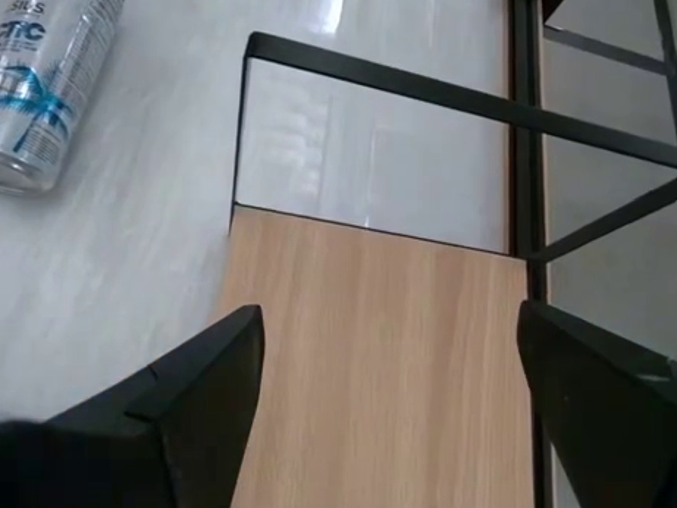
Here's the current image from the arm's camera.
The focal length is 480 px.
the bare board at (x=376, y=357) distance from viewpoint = 28 cm
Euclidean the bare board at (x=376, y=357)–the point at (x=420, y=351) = 3 cm
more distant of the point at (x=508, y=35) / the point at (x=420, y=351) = The point at (x=508, y=35)
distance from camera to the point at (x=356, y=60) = 18 cm
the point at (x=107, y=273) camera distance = 30 cm
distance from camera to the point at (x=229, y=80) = 37 cm
